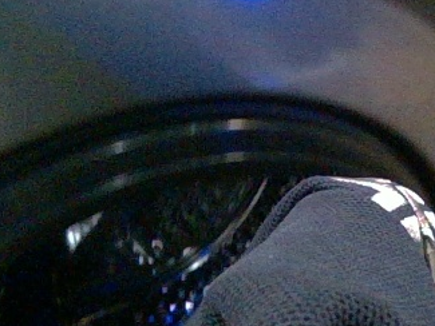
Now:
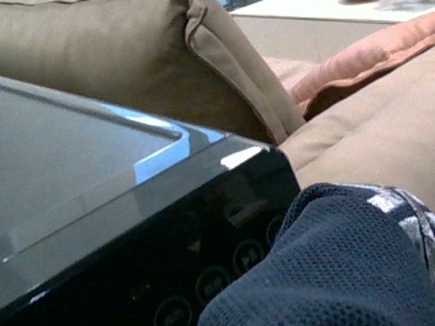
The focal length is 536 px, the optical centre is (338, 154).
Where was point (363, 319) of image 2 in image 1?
on the gripper
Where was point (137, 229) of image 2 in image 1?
out of view
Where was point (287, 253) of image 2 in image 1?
on the gripper
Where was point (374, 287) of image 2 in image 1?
on the gripper
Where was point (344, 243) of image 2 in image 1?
on the gripper
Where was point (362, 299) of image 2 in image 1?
on the gripper
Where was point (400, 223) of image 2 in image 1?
on the gripper
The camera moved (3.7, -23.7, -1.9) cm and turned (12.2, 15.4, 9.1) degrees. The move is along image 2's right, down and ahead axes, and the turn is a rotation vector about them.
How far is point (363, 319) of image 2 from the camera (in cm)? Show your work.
Match in image 1: it moves with the camera, so can't triangulate
Depth ≈ 6.1 cm
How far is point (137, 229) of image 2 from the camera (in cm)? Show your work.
Match in image 1: out of view, so can't triangulate
Depth ≈ 24.7 cm
